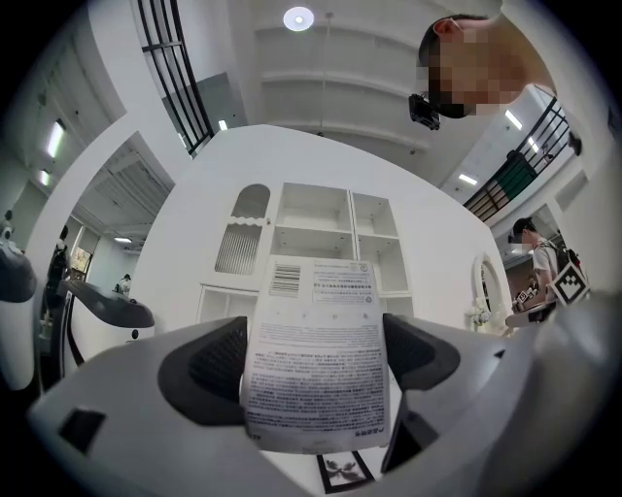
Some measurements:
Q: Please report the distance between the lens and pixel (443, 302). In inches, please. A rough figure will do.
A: I'd estimate 33 in.
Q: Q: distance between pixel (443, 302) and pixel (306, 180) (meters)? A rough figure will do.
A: Around 1.50 m.
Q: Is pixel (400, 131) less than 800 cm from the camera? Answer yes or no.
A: yes
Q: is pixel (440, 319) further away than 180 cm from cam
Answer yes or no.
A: no
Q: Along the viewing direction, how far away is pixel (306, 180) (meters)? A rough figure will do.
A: The depth is 1.24 m.
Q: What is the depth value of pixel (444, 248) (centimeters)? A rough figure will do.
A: About 104 cm from the camera.
